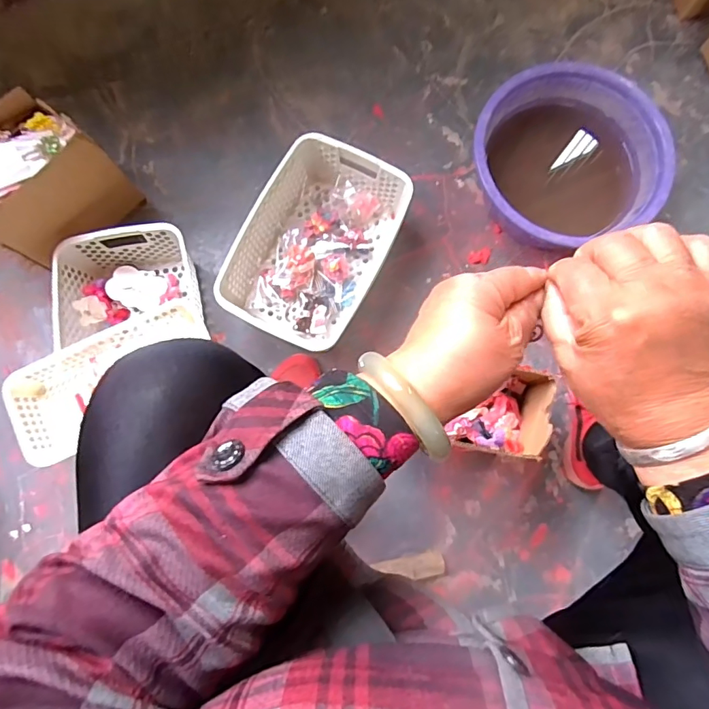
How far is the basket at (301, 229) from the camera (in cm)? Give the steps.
Edge pixels: (362, 150), (263, 332)
True size ≈ 31.6 cm
Apparent size = √((362 − 263)² + (332 − 150)²) = 207 px
Focal length ≈ 480 px
Distance = focal length × true size / apparent size = 480 × 31.6 / 207 = 73.3 cm
